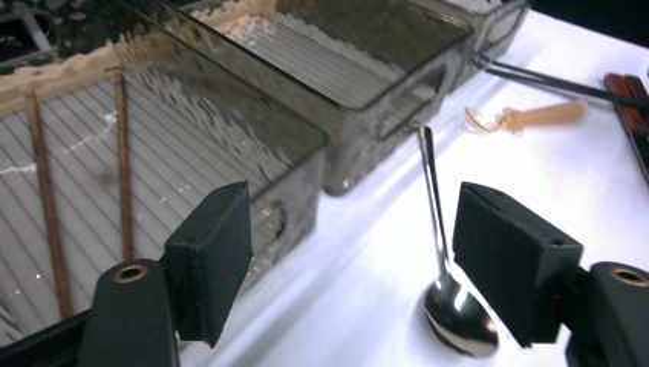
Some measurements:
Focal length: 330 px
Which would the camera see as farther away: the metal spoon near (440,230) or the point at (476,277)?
The metal spoon near (440,230).
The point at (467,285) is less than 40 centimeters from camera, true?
yes
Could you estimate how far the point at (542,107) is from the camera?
30.3 centimeters, roughly.
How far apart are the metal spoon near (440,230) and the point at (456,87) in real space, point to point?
Best guess: 17.3 centimeters.
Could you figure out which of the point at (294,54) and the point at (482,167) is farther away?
The point at (294,54).
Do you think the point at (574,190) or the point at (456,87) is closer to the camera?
the point at (574,190)
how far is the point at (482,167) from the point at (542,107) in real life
9.9 centimeters or so.
